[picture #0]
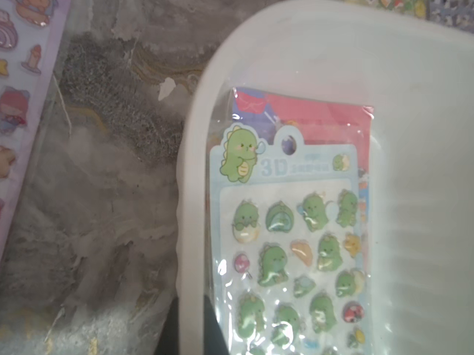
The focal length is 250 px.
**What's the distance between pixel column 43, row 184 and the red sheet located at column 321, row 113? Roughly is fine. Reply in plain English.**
6 inches

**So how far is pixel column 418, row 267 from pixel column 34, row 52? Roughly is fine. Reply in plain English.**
Roughly 8 inches.

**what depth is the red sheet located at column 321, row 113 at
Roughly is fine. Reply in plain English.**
Around 6 inches.

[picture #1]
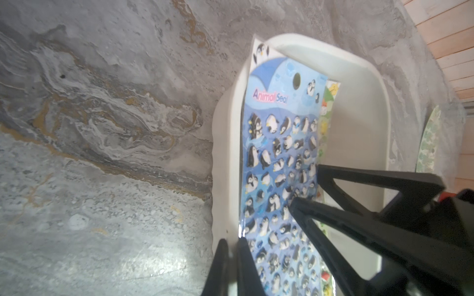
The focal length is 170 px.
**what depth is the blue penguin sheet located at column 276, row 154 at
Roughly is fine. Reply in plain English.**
It's about 5 inches away.

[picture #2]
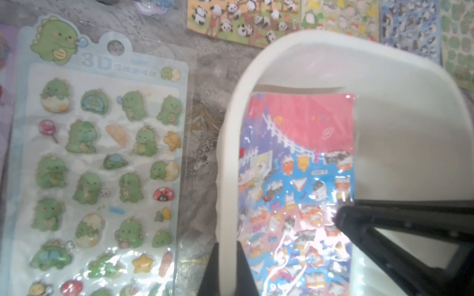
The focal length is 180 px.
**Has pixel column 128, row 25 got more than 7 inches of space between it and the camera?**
No

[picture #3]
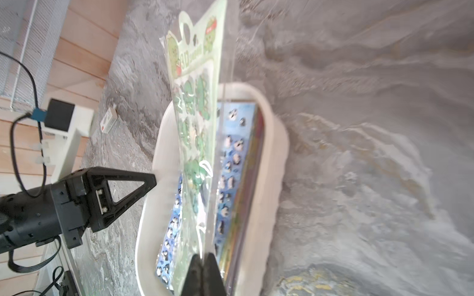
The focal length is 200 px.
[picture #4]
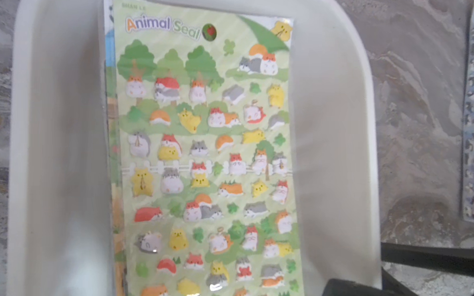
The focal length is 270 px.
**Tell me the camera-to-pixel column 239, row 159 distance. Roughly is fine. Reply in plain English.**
It's about 6 inches away.

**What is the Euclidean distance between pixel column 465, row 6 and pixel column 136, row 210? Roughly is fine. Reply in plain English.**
Best guess: 15 inches.

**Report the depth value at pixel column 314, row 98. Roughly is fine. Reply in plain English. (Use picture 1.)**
It's about 5 inches away.

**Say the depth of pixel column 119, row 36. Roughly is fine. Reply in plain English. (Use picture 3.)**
The depth is 21 inches.

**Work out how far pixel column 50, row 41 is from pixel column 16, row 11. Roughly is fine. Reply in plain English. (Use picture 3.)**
Around 3 inches.

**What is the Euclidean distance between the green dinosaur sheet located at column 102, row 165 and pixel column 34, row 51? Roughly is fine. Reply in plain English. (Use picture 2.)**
My estimate is 3 inches.

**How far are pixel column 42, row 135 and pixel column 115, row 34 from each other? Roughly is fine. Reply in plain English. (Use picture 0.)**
About 2 inches.

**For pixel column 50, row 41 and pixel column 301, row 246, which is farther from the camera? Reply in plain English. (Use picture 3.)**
Pixel column 50, row 41, by depth.

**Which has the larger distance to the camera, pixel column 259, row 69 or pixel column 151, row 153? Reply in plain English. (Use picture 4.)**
I think pixel column 259, row 69.

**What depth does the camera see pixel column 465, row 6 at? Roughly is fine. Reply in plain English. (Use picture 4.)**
13 inches or so.

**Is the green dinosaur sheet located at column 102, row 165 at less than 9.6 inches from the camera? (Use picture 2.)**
Yes

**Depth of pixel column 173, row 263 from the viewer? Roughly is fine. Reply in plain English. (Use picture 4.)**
About 5 inches from the camera.

